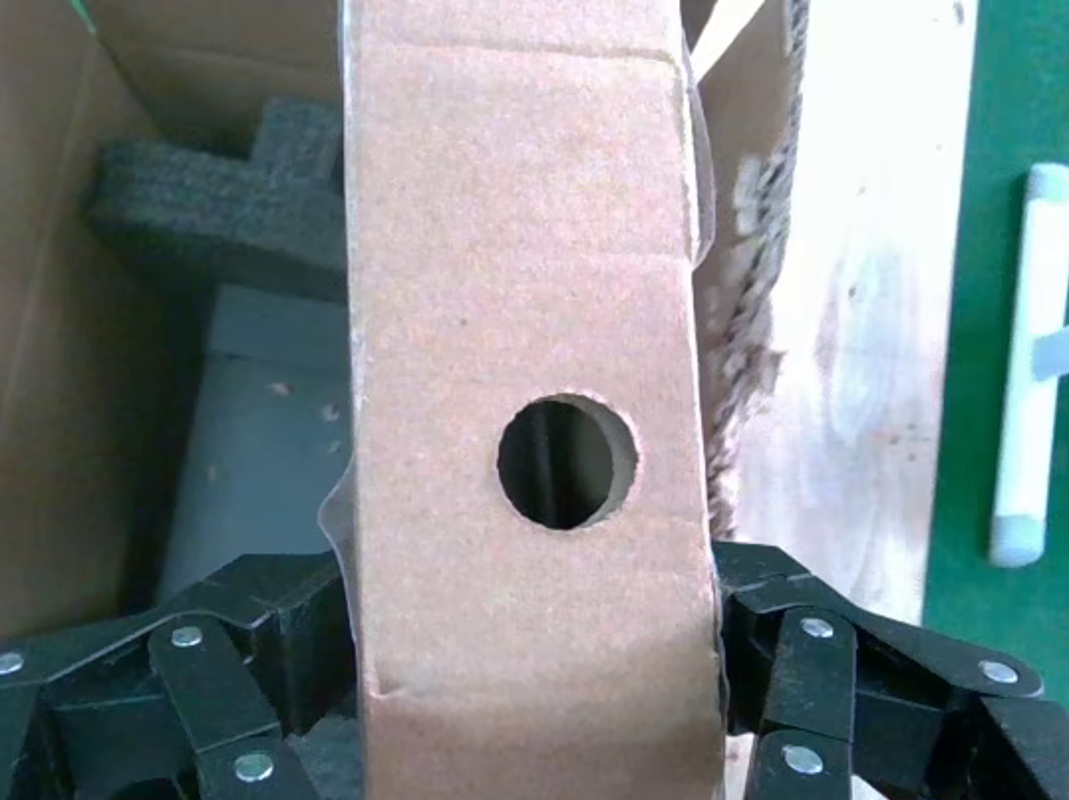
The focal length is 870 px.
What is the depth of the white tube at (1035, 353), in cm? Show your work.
Physical span ≈ 51.4 cm
Opposite edges: (1015, 565), (1054, 164)
Span in the image = √((1054 − 1015)² + (565 − 164)²) = 403 px
Depth = focal length × physical span / span in the image = 870 × 51.4 / 403 = 111.0 cm
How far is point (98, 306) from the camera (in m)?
0.460
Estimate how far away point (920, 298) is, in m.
1.077
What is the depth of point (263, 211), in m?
0.416
